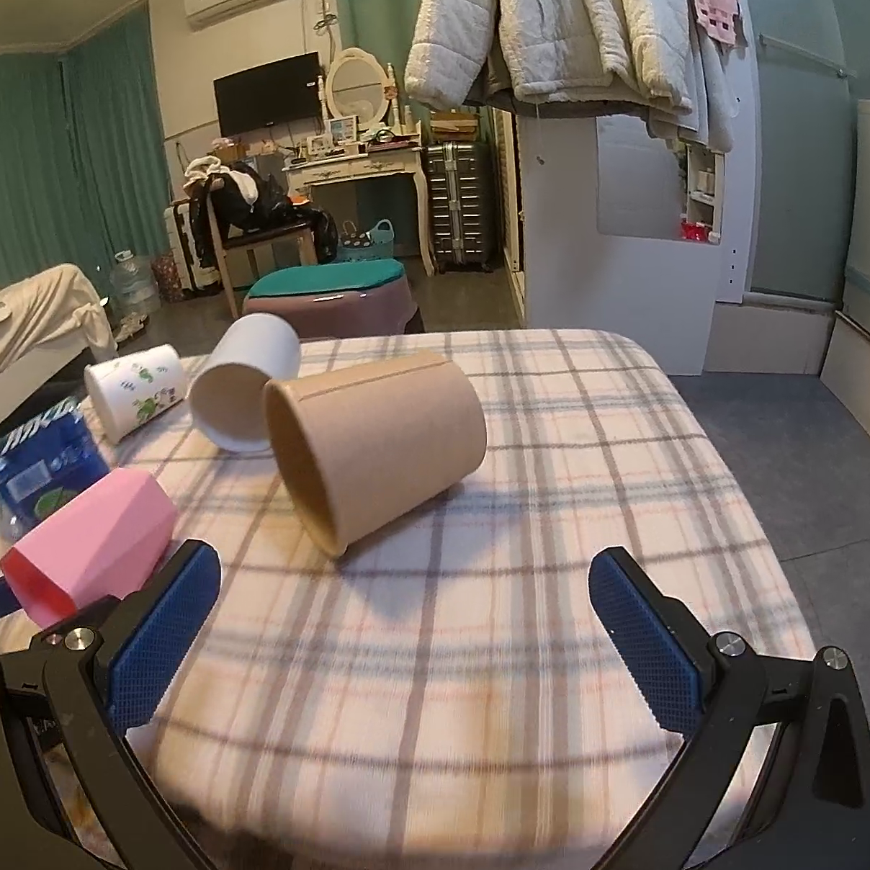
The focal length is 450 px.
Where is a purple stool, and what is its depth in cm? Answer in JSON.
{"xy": [328, 294], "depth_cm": 74.1}
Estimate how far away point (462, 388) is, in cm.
21.1
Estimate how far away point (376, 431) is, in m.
0.18
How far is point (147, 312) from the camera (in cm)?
250.3
